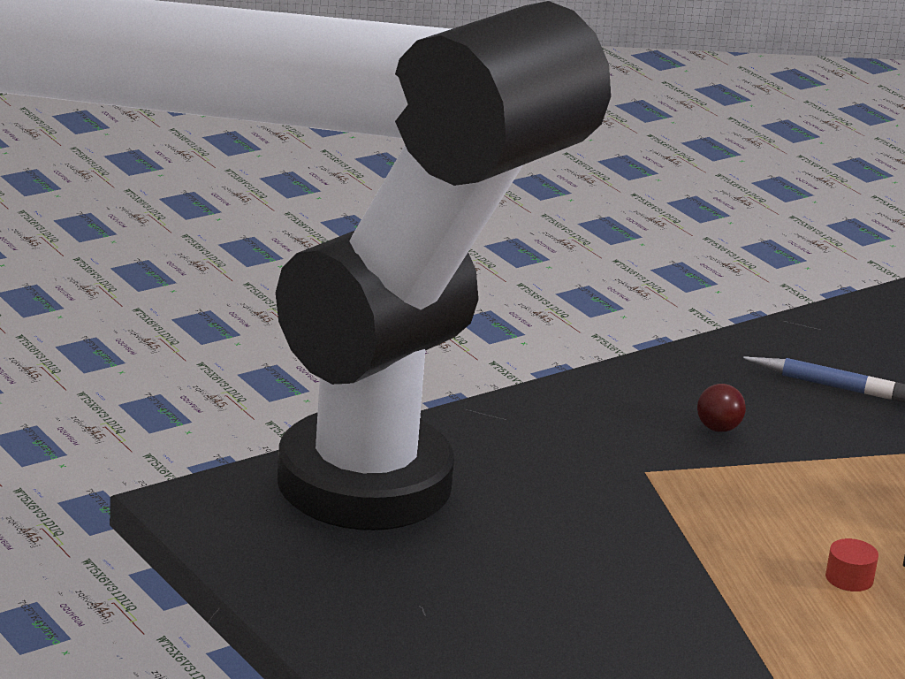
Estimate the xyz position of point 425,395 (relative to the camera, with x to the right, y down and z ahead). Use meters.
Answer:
(-0.037, 0.077, 3.358)

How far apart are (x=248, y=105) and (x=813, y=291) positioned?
215.2cm

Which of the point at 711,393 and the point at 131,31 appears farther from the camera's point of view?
the point at 711,393

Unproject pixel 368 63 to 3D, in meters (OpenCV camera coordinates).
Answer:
(-0.057, -0.187, 1.661)

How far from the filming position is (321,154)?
405.8cm

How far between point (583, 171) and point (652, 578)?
2.320 metres

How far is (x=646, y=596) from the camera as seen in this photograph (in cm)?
178.4

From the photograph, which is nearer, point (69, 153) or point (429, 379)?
point (429, 379)

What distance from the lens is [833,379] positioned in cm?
208.4

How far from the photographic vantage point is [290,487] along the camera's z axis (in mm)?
1847

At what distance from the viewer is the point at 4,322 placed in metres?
3.453

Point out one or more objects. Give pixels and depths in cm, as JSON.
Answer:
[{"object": "cap", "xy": [851, 565], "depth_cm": 180.0}, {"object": "ball", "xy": [721, 408], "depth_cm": 198.4}]

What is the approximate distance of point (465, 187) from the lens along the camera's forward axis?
1681mm

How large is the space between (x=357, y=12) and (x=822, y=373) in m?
2.579

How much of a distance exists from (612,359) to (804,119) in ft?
7.667

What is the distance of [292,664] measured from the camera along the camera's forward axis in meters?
1.676

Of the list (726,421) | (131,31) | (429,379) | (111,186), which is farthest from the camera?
(111,186)

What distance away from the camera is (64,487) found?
307.6 centimetres
